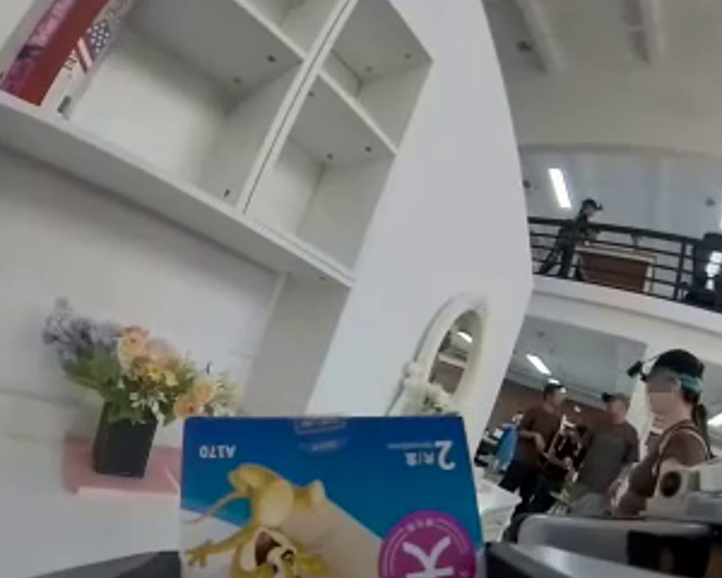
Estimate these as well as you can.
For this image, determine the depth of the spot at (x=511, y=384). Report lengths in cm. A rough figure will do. about 551 centimetres
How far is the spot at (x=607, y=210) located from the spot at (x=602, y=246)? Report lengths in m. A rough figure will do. about 1.00 metres
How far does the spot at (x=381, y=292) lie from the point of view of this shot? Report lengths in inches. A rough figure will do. about 48 inches
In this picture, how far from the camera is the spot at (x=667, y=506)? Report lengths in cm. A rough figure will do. about 15 centimetres
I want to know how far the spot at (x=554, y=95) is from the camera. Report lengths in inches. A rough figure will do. about 192 inches
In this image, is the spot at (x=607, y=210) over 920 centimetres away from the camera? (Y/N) N
